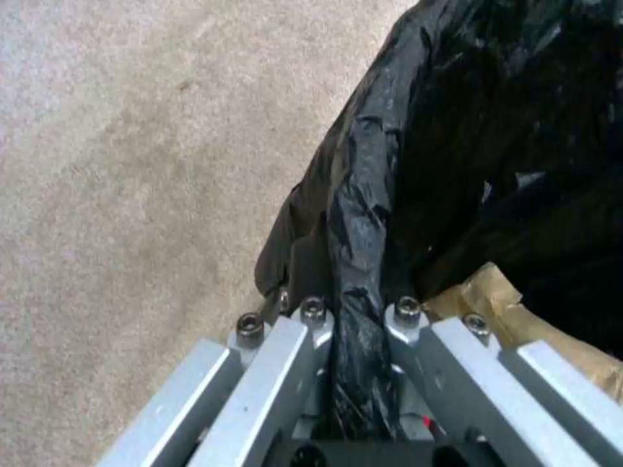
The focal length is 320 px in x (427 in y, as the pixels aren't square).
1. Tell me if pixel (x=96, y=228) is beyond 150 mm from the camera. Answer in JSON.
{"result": true}
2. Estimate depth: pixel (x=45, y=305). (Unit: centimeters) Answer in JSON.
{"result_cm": 27.3}
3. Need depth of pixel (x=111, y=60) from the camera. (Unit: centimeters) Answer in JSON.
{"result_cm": 34.3}
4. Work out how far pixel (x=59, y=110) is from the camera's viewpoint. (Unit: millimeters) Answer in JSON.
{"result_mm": 314}
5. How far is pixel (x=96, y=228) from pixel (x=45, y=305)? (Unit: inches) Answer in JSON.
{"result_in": 2.5}
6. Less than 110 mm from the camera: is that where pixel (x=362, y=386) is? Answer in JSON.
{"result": true}
